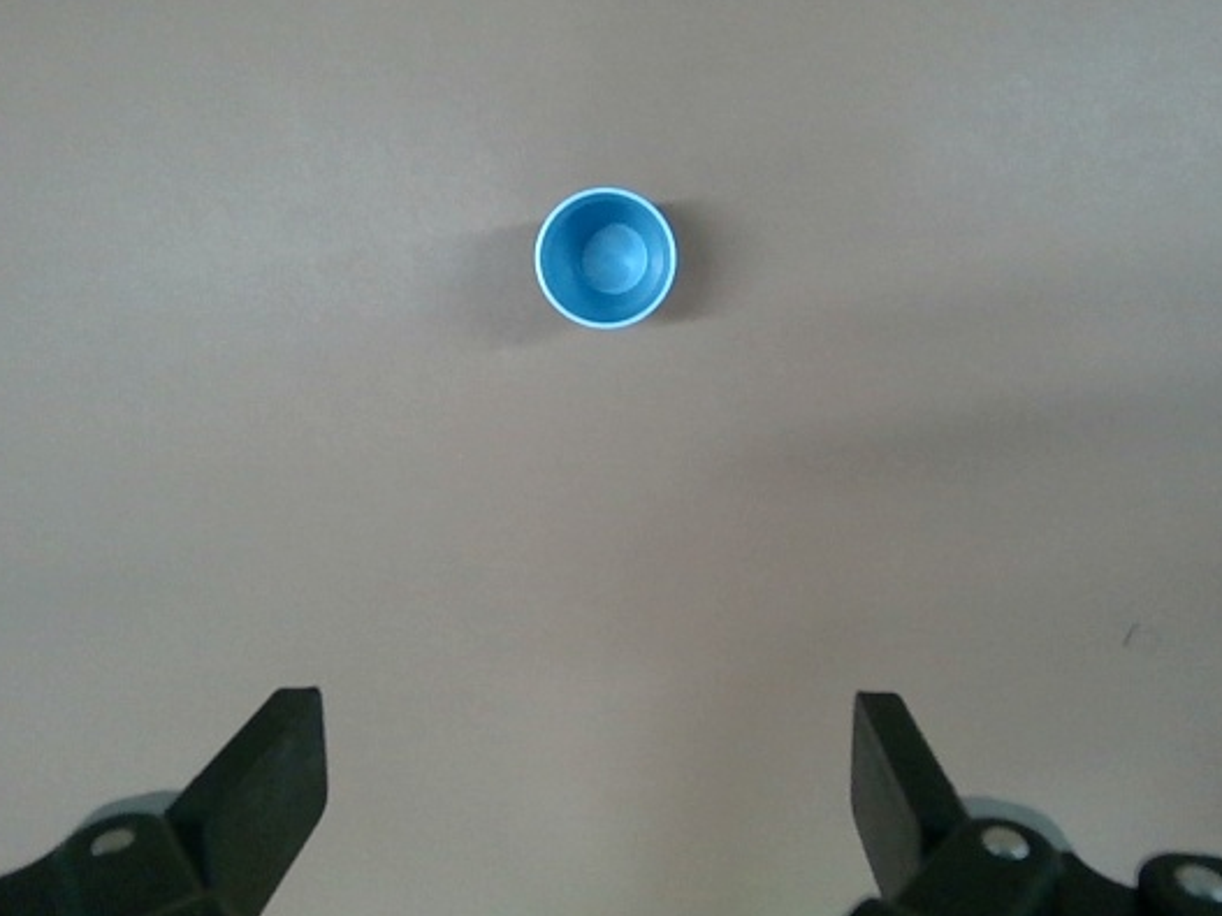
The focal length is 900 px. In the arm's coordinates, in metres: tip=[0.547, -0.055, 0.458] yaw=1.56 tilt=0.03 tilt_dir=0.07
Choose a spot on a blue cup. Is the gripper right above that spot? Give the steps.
Blue cup: at (604, 246)
Going straight down, the gripper lands at: (629, 414)
Gap right in the image ≈ -0.013 m
Gap up in the image ≈ 0.113 m
Image right, in the arm's axes = (cos(yaw), sin(yaw)) = (cos(1.56), sin(1.56)) = (0.011, 1.000)
Image up, in the arm's axes = (-sin(yaw), cos(yaw)) = (-1.000, 0.011)
Move = gap right * image right + gap up * image up = -0.013 * (0.011, 1.000) + 0.113 * (-1.000, 0.011) = (-0.113, -0.012) m
Target = tip + move = (0.547, -0.055) + (-0.113, -0.012) = (0.434, -0.067) m
Distance to move = sqrt((-0.113)^2 + (-0.012)^2) = 0.114 m
Lined up (within 0.02 m)? 0.114 >= 0.02, so no
